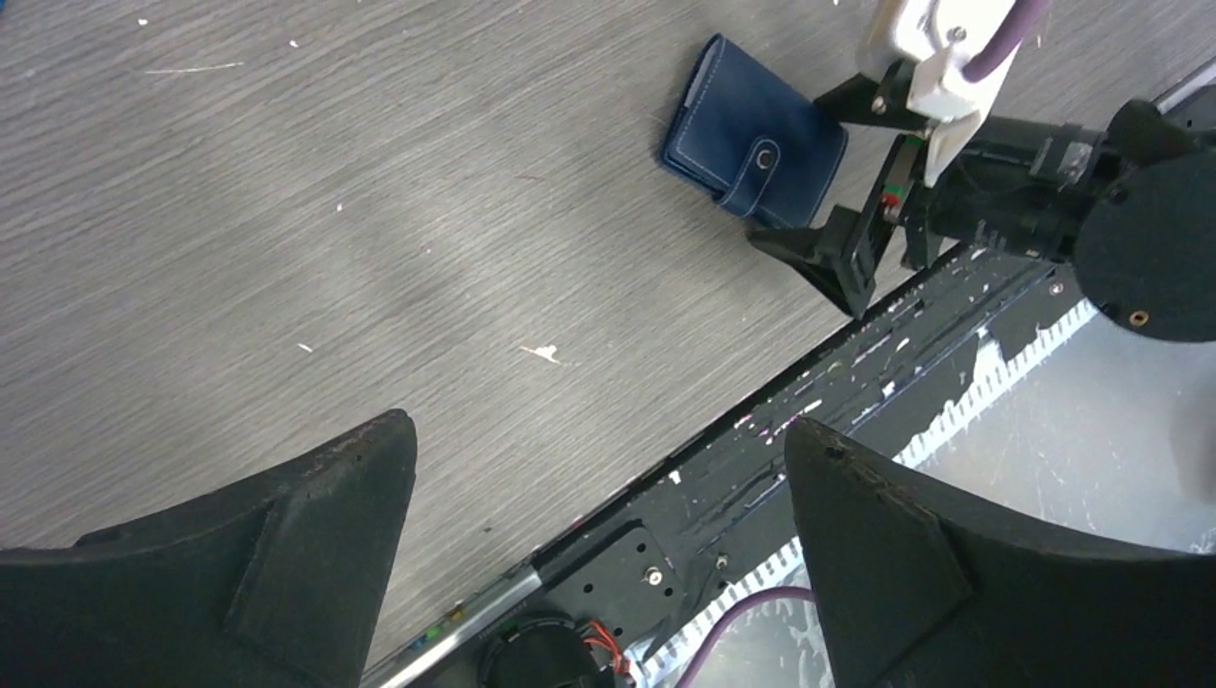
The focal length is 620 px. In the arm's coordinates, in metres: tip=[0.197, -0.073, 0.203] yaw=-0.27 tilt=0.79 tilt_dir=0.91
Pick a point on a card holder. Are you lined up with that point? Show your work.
Card holder: pixel (753, 144)
Spot straight below the gripper: (470, 329)
Gap right in the picture: about 0.160 m
Gap up in the picture: about 0.100 m
Picture right, in the arm's axes = (cos(yaw), sin(yaw)) = (cos(-0.27), sin(-0.27)) = (0.964, -0.267)
Picture up, in the arm's axes = (-sin(yaw), cos(yaw)) = (0.267, 0.964)
Move = gap right * picture right + gap up * picture up = 0.160 * (0.964, -0.267) + 0.100 * (0.267, 0.964) = (0.181, 0.054) m
New position = tip + move = (0.197, -0.073) + (0.181, 0.054) = (0.378, -0.019) m
Distance to move = sqrt(0.181^2 + 0.054^2) = 0.189 m
Lined up (within 0.02 m)? 0.189 >= 0.02, so no
